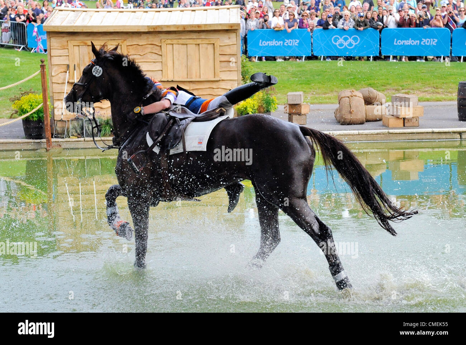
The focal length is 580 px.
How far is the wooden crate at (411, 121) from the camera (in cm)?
1374.2
